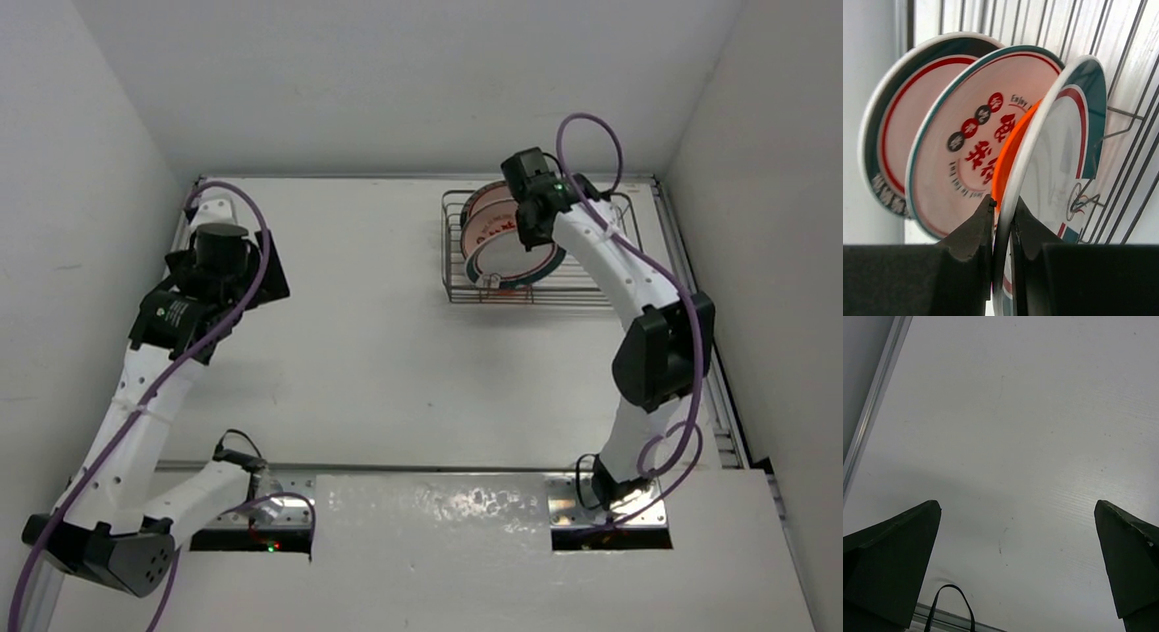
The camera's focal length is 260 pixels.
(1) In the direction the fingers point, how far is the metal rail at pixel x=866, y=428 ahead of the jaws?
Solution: The metal rail at pixel x=866, y=428: 24.5 cm.
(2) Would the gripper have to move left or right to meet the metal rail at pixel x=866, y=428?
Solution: It's left for the metal rail at pixel x=866, y=428.
